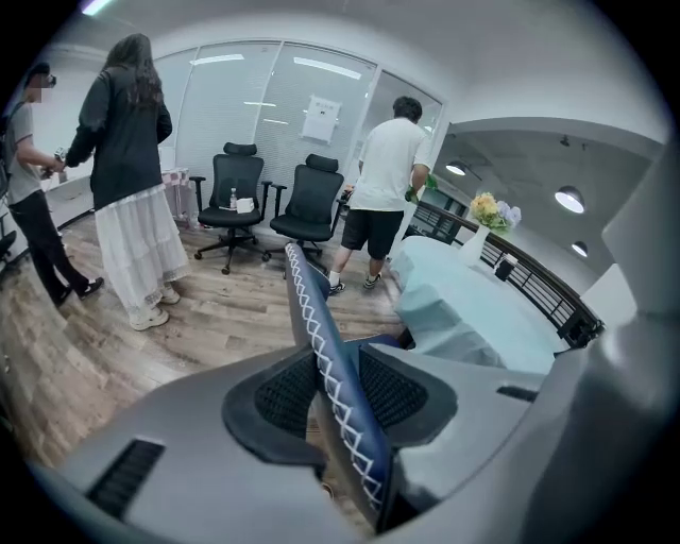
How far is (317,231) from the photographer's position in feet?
4.478

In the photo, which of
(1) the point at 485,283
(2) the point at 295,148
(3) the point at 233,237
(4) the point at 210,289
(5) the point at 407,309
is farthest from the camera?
(2) the point at 295,148

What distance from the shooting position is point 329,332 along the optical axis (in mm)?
100

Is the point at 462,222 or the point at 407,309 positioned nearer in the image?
the point at 407,309

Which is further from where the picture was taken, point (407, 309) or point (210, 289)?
point (210, 289)

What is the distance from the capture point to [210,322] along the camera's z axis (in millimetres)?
827

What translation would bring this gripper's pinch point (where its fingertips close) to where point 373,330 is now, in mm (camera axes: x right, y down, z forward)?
(253, 413, 1051)

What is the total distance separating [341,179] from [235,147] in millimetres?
1166

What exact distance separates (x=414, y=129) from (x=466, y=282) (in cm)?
98.4

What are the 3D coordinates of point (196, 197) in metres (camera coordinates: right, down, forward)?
(-1.734, -0.884, 1.463)

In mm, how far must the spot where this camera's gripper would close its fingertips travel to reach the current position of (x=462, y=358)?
339

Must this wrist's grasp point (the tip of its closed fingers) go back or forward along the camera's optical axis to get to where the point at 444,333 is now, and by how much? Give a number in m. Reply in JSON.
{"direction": "forward", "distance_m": 0.209}

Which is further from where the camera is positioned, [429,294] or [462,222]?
[462,222]

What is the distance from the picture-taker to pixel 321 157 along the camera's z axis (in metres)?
1.473

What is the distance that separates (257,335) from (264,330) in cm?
5.0

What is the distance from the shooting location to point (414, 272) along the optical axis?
432 mm

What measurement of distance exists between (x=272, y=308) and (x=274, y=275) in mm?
388

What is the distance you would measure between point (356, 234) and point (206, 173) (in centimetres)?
185.5

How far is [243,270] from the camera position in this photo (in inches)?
51.78

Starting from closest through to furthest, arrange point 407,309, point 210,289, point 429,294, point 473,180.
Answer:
1. point 429,294
2. point 407,309
3. point 210,289
4. point 473,180

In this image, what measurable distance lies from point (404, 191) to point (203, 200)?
2.156 m

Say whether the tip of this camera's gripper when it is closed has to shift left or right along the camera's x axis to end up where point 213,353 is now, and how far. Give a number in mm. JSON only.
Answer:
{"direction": "left", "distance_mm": 699}

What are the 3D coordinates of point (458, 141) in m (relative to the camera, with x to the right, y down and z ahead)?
(3.223, -3.464, 3.033)

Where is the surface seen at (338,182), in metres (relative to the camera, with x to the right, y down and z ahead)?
(-0.007, -0.915, 1.551)

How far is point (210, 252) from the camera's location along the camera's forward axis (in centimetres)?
137.2

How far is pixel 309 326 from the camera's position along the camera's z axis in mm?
102

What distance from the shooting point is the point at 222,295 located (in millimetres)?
1022
